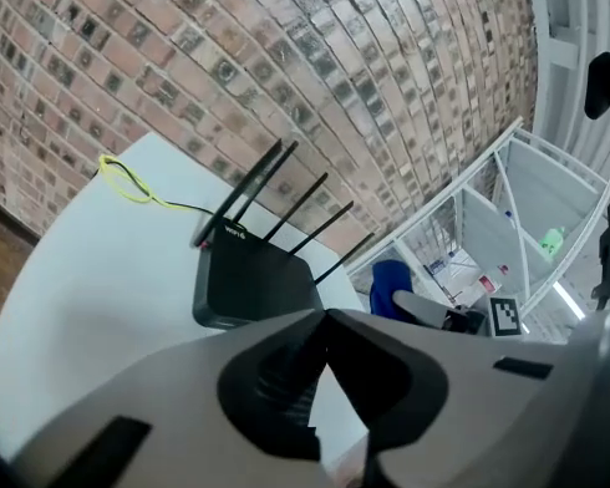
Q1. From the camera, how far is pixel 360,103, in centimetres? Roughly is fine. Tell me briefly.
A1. Along the camera's viewing axis, pixel 360,103 is 41 centimetres out.

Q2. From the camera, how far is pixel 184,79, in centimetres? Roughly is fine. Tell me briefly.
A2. Along the camera's viewing axis, pixel 184,79 is 28 centimetres out.

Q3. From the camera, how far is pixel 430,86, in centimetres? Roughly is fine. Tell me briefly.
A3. Along the camera's viewing axis, pixel 430,86 is 39 centimetres out.

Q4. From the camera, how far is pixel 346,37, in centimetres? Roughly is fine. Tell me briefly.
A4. Along the camera's viewing axis, pixel 346,37 is 27 centimetres out.

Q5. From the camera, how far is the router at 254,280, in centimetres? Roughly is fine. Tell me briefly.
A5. Along the camera's viewing axis, the router at 254,280 is 30 centimetres out.

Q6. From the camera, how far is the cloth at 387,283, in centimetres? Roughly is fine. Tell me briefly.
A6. Along the camera's viewing axis, the cloth at 387,283 is 24 centimetres out.

